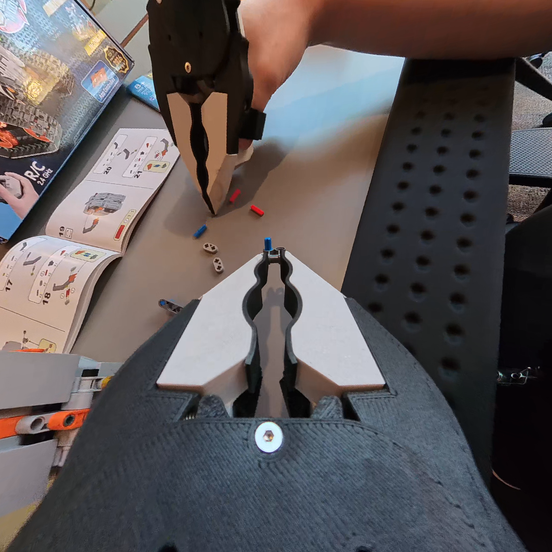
[request] Tell me the distance between the camera and the surface at (548, 399). In cm, please.
[reply] 15.3 cm
[request] Roughly how much farther back than the blue pin near (267, 243) is the printed box near (44, 104)? In cm, please.
[reply] 12.7 cm
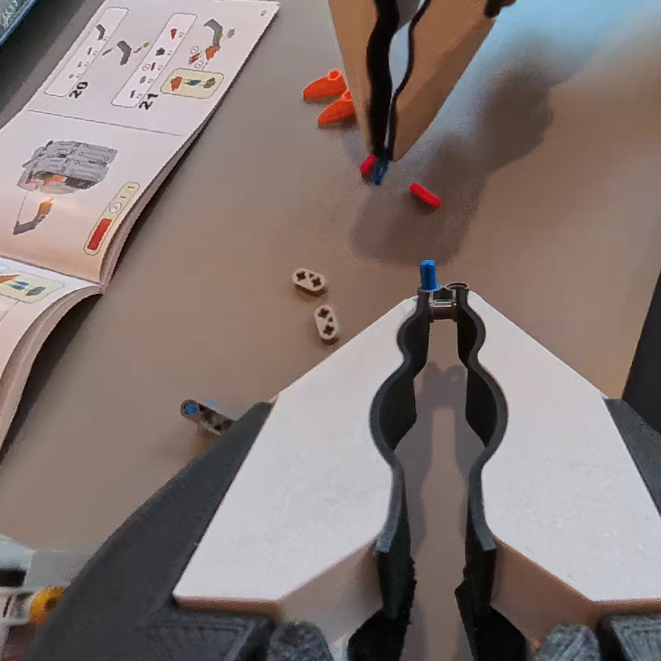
[request] Tell me the distance between the camera and the blue pin near (427, 274). In cm, please.
[reply] 14.8 cm
[request] Roughly how much farther back than the surface at (625, 517) is the open manual near (88, 160)? In cm, please.
[reply] 23.8 cm
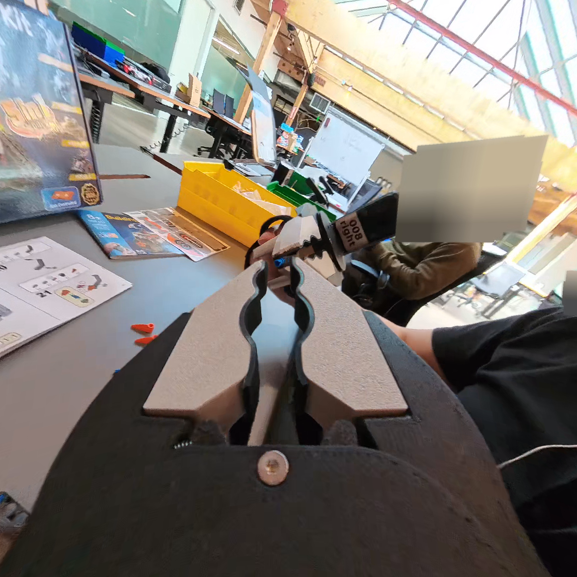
[request] Tell me the distance between the camera and the blue pin near (279, 261). In cm, please.
[reply] 18.6 cm
[request] Roughly how much farther back than the surface at (4, 131) is the surface at (430, 95)? In cm, please.
[reply] 473.8 cm
